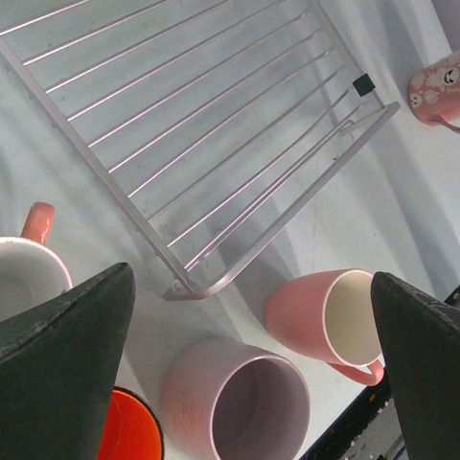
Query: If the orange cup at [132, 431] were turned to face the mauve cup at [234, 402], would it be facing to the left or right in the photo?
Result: right
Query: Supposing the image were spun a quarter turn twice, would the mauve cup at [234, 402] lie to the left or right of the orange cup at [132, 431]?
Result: left
